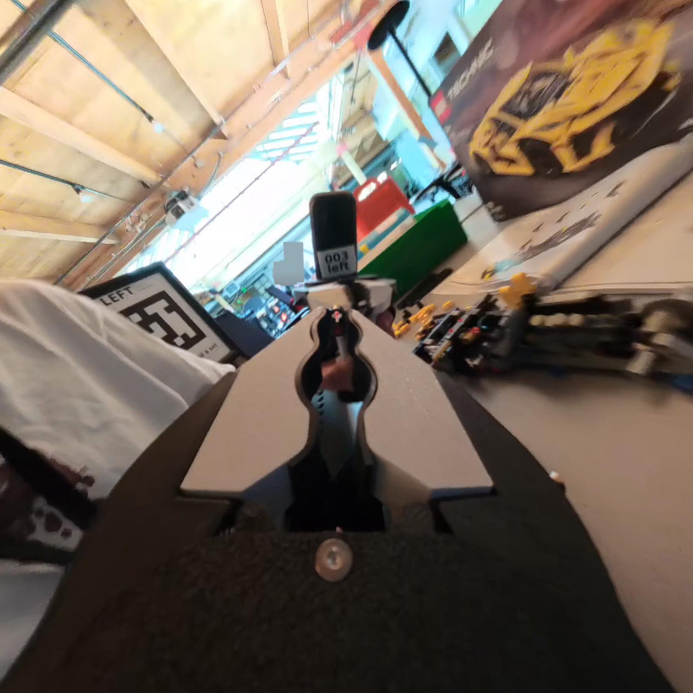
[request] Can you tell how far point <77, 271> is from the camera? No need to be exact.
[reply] 483 cm
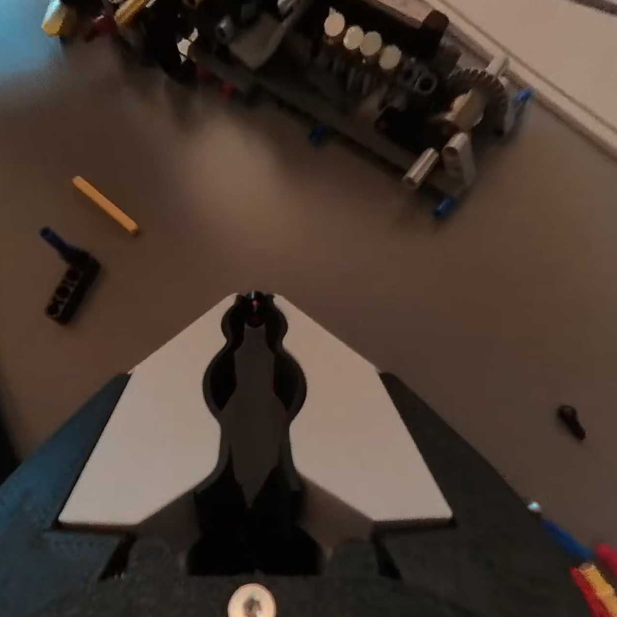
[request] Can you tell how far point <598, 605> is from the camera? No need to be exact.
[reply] 13 cm
